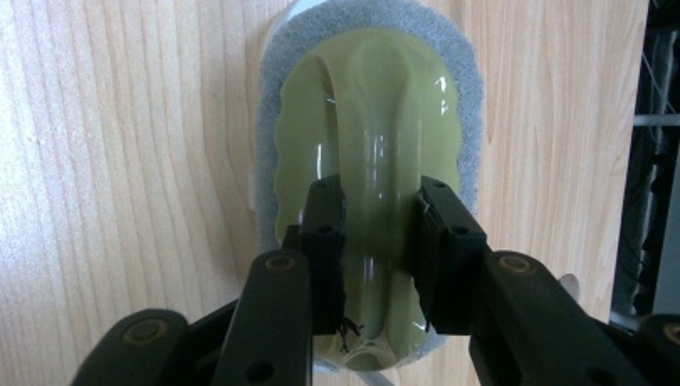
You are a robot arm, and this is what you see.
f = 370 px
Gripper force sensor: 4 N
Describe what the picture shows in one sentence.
A black robotic gripper holds the glossy olive-green handle of a scrubbing sponge with a grey-blue pad, above a light wooden surface.
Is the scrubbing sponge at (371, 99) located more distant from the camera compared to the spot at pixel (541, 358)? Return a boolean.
true
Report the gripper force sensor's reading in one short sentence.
The gripper force sensor reads 4 N.
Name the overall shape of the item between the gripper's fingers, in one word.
Oval
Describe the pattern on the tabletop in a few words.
Light wood grain streaks
